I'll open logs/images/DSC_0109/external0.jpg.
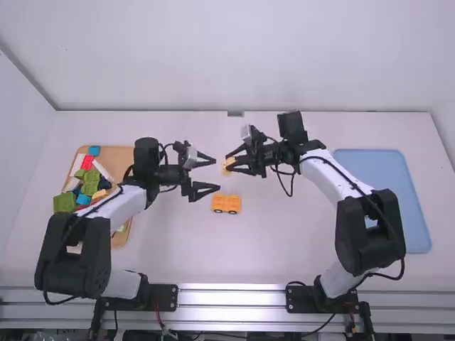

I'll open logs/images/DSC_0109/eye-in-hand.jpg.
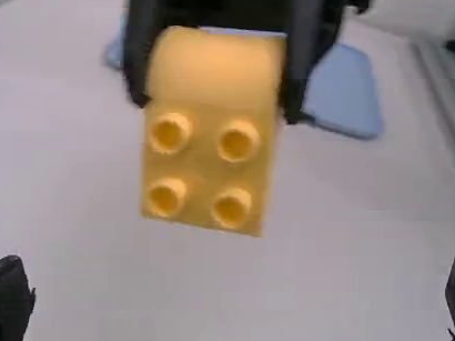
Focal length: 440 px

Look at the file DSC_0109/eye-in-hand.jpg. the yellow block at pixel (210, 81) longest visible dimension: 0.046 meters.
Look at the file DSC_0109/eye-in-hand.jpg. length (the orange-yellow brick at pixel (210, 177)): 0.046 meters.
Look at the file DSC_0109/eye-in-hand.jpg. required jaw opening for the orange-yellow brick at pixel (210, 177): 0.031 meters.
